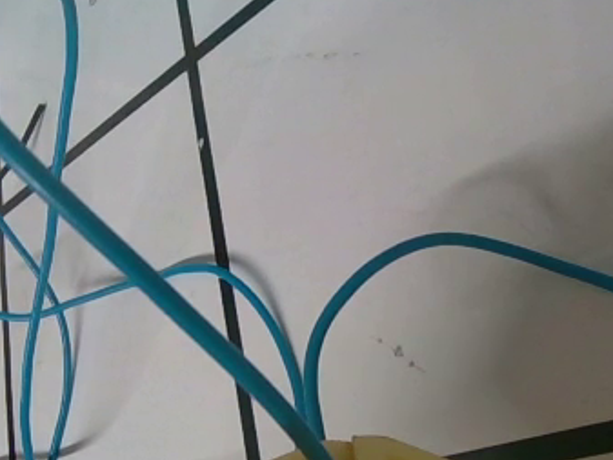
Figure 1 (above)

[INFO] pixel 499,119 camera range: 11 centimeters
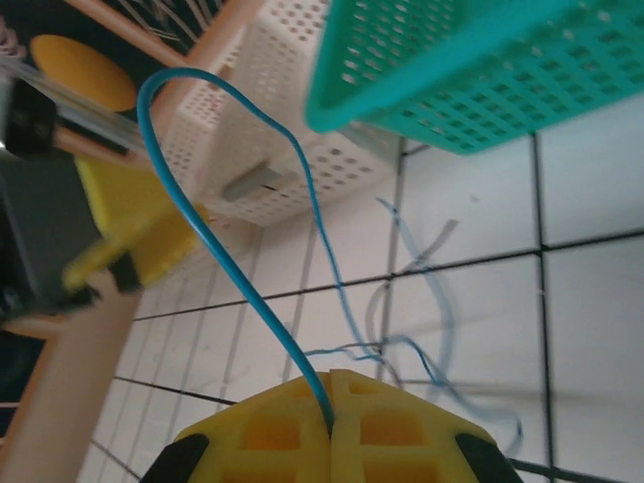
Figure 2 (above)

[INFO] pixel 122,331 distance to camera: 77 centimeters
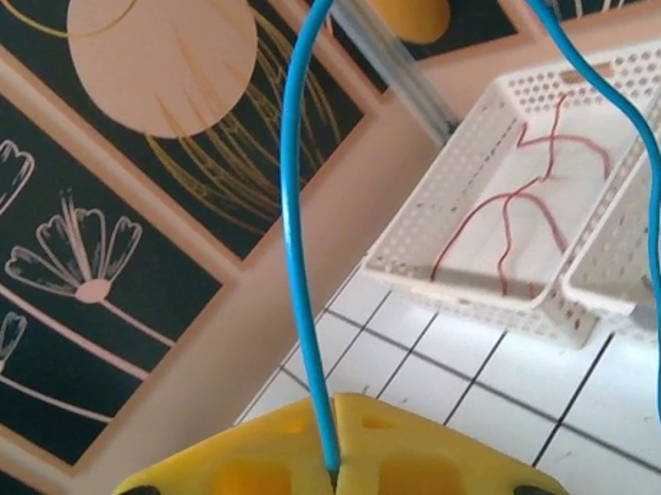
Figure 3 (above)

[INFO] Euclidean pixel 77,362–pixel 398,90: 62 centimeters
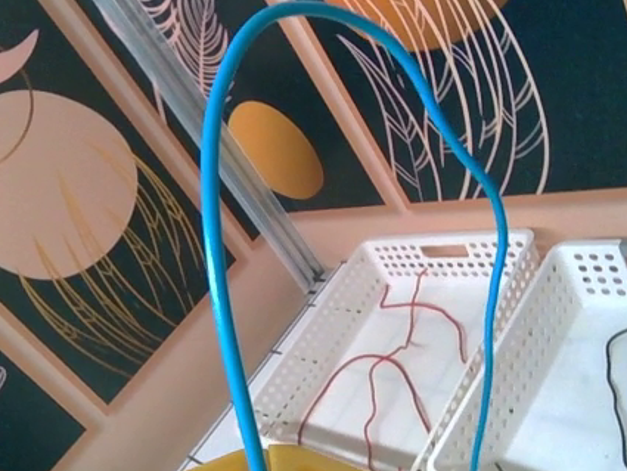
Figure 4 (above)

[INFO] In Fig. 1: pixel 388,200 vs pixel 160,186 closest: pixel 388,200
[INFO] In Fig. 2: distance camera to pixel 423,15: 28 centimeters
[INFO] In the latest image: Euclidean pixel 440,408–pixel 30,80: 65 centimeters
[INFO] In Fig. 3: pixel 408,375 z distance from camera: 62 centimeters
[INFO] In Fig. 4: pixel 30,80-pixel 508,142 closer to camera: pixel 508,142
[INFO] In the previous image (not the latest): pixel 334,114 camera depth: 88 centimeters
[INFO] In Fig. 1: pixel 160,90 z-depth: 18 centimeters
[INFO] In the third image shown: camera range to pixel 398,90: 92 centimeters
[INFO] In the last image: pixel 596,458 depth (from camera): 52 centimeters
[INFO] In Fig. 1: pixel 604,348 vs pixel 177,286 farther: pixel 177,286
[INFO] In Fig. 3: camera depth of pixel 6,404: 70 centimeters
